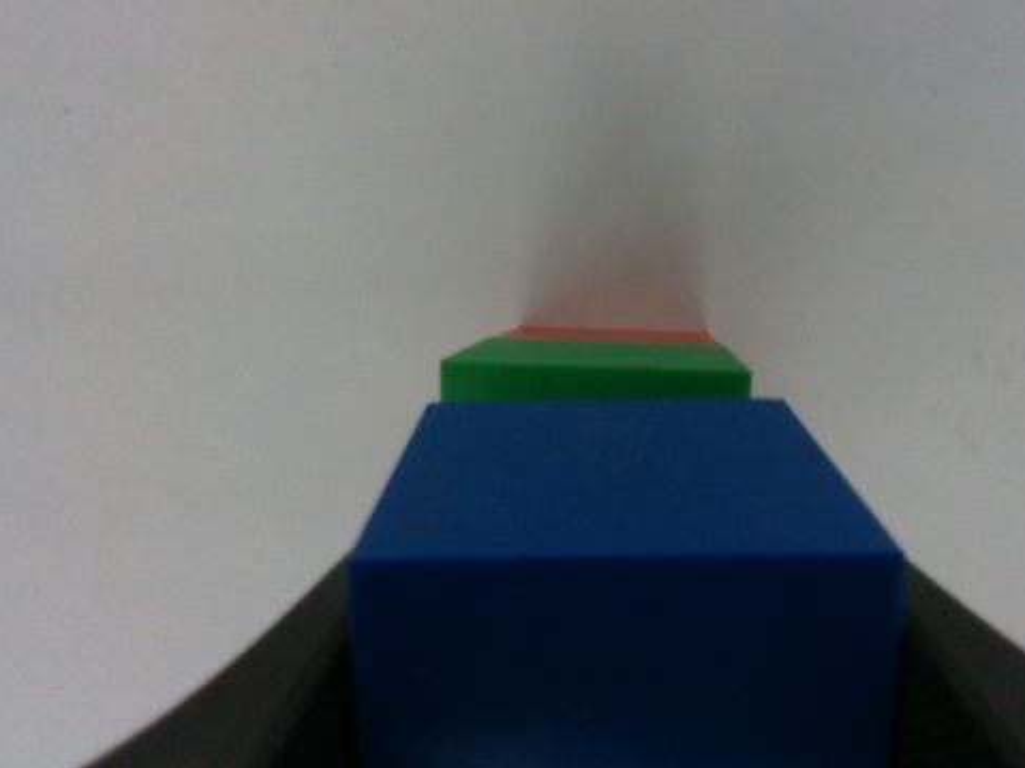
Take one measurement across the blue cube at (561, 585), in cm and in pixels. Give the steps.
Real span ≈ 5.6 cm
Endpoints: (349, 585), (904, 585)
Span in pixels = 904 - 349 = 555 px
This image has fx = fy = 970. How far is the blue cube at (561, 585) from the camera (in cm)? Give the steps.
Depth = focal length * real span / span in pixels = 970 * 5.6 / 555 = 9.8 cm
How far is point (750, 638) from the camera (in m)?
0.100
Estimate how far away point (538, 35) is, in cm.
23.6
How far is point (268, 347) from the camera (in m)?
0.249
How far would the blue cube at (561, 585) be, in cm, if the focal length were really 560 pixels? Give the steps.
Depth = focal length * real span / span in pixels = 560 * 5.6 / 555 = 5.7 cm
